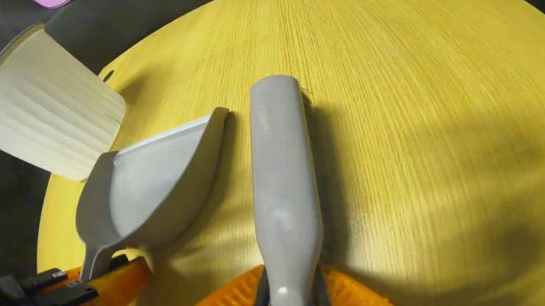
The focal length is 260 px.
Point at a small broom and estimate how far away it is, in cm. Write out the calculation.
Pixel: (284, 192)
Opposite edges: (263, 260), (319, 256)
Size in the image = √((319 - 263)² + (260 - 256)²) = 56 px
Actual size ≈ 2.7 cm
Distance from the camera = focal length × actual size / size in the image = 260 × 2.7 / 56 = 12.5 cm
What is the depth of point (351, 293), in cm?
10.8
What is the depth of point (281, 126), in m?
0.140
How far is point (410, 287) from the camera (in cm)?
12.7
